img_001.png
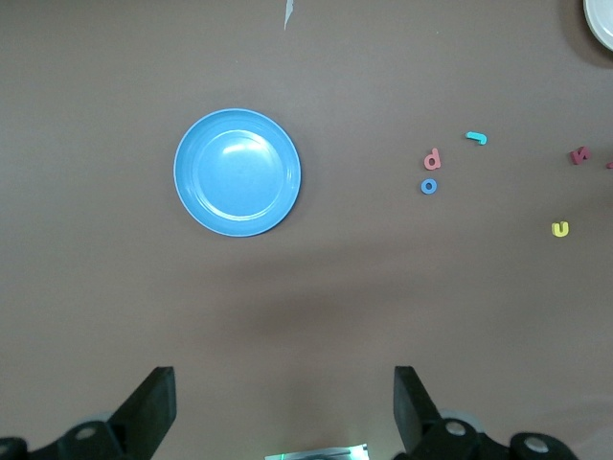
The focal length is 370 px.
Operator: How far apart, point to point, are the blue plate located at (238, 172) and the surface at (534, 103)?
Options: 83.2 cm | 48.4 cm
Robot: 48.4 cm
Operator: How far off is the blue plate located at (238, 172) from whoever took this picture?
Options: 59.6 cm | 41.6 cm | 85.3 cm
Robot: 59.6 cm
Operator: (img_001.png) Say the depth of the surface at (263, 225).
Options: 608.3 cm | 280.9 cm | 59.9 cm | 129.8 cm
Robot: 59.9 cm
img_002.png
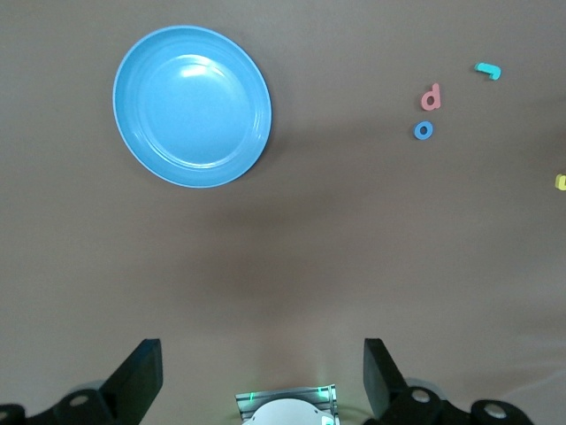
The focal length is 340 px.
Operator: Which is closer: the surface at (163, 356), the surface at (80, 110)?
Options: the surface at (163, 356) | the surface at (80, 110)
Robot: the surface at (80, 110)
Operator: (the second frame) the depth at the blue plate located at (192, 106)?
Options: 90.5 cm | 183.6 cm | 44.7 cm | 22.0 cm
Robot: 44.7 cm
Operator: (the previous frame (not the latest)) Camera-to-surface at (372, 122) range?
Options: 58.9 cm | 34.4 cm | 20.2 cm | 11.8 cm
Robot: 58.9 cm
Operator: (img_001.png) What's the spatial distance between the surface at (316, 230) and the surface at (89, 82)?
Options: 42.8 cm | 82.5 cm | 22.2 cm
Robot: 42.8 cm
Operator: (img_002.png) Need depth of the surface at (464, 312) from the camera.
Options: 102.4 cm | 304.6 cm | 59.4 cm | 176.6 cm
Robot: 59.4 cm
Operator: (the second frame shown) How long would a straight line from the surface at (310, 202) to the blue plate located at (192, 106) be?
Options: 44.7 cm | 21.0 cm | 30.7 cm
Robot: 21.0 cm
